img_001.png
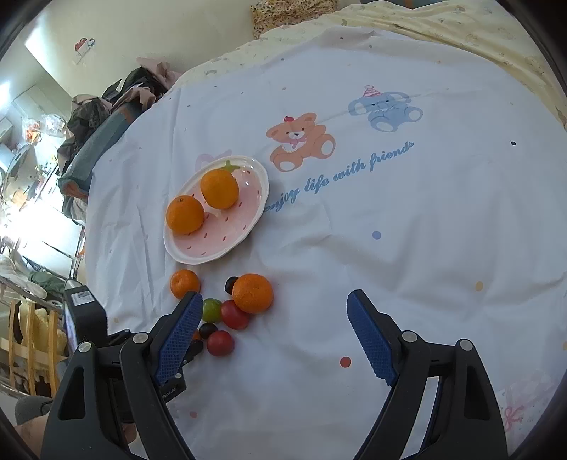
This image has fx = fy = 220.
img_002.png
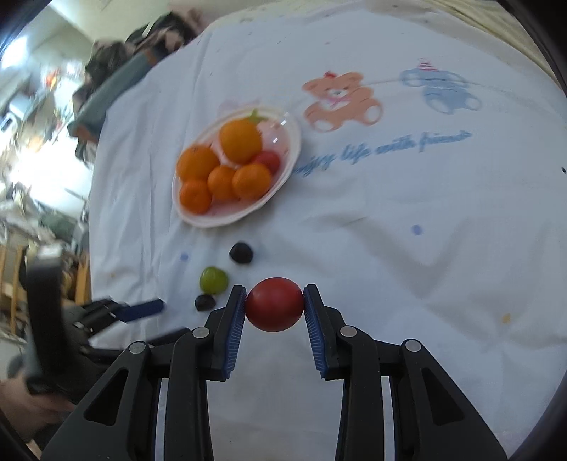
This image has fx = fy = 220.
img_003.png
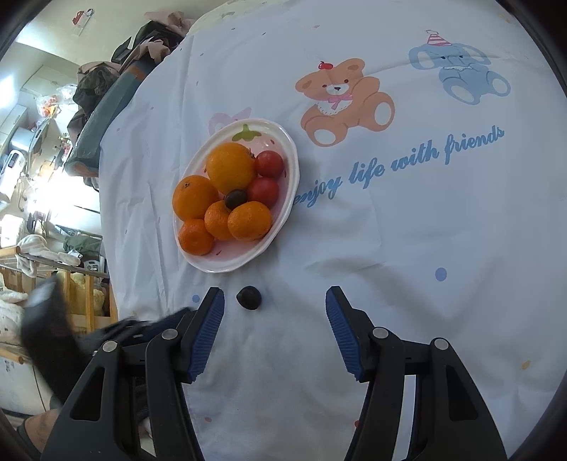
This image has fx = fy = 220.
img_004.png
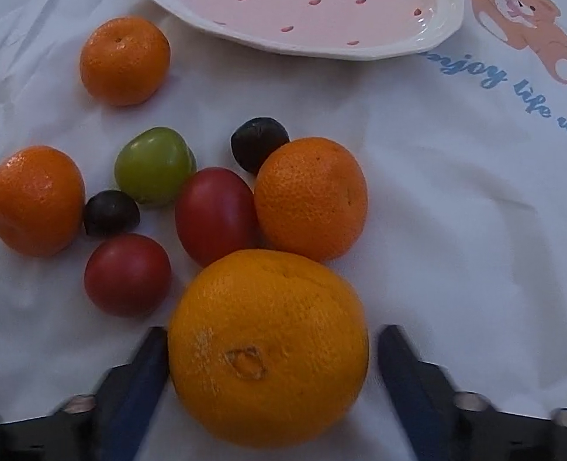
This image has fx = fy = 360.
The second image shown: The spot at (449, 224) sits 15.4 cm from the camera.
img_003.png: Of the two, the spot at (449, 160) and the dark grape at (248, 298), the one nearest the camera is the spot at (449, 160).
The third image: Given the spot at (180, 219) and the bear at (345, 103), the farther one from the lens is the spot at (180, 219).
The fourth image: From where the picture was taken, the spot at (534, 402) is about 12.3 cm away.
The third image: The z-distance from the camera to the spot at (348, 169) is 18.5 cm.
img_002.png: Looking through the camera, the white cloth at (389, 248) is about 17.5 cm away.
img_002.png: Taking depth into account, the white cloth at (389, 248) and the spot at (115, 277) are 39.1 cm apart.
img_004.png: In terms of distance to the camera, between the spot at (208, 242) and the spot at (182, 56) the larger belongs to the spot at (182, 56).
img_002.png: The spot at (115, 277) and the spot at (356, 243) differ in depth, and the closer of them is the spot at (356, 243).
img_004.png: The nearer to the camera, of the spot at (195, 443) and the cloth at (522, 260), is the spot at (195, 443).
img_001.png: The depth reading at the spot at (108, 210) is 42.8 cm.
